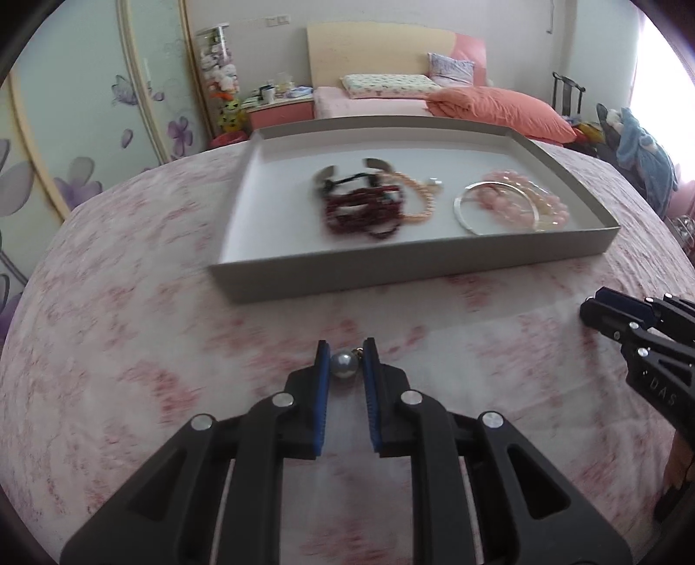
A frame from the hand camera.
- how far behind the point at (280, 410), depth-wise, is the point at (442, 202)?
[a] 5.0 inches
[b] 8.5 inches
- [a] 5.0 inches
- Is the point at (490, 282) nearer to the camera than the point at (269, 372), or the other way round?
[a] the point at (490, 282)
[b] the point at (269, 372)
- [b] the point at (269, 372)
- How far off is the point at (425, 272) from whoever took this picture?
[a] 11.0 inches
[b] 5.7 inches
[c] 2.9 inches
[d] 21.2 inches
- [b] 5.7 inches
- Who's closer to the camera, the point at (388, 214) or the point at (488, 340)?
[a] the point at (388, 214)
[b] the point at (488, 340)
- [b] the point at (488, 340)
